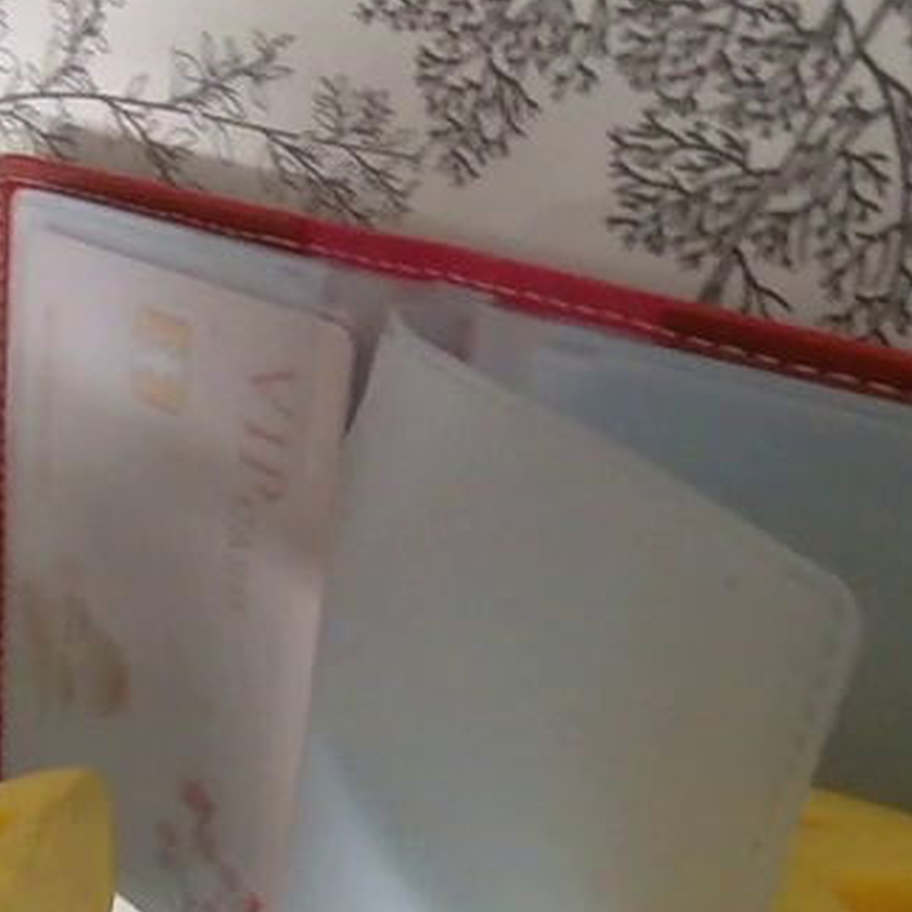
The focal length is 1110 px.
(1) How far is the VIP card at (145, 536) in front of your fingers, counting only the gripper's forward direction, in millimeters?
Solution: 54 mm
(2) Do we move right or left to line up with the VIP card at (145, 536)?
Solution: left
